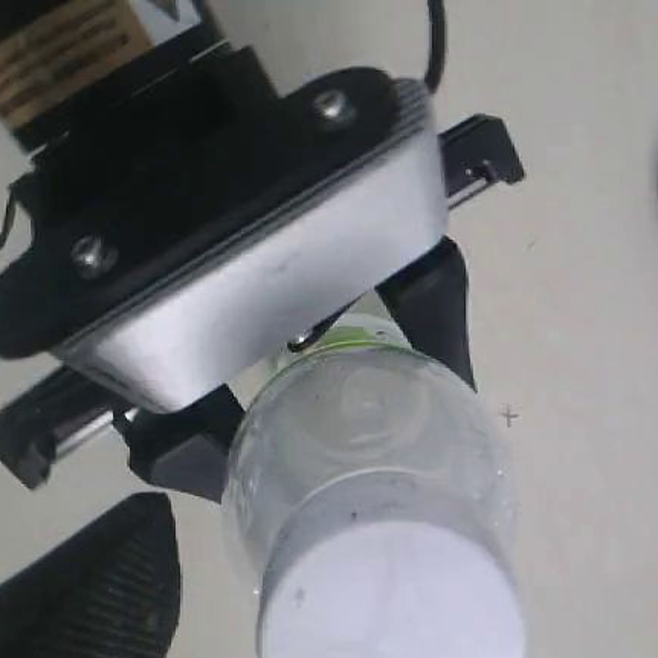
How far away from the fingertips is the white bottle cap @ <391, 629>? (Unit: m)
0.014
